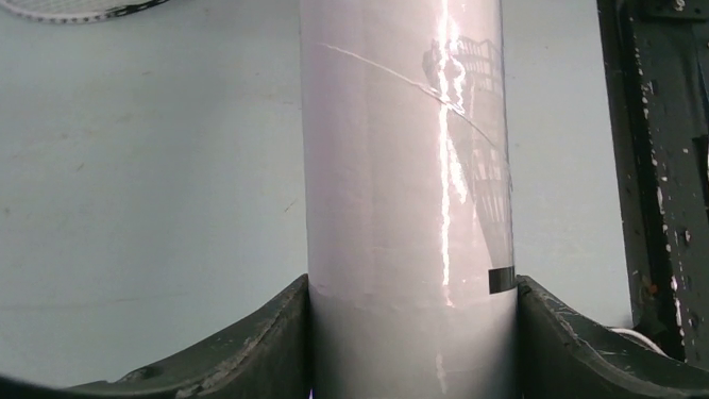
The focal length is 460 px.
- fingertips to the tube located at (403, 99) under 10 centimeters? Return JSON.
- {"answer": true}
